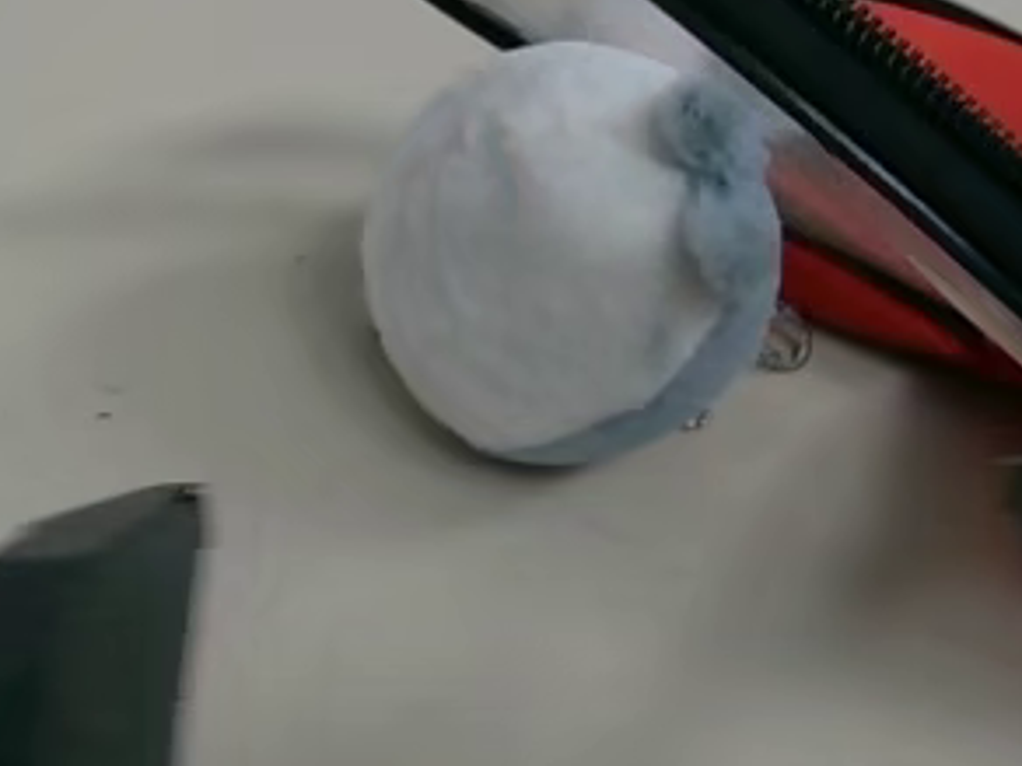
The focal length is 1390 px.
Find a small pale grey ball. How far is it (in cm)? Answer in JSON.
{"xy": [568, 246], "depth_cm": 19.3}
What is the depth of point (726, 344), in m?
0.203
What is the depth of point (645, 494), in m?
0.230
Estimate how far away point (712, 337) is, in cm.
20.1
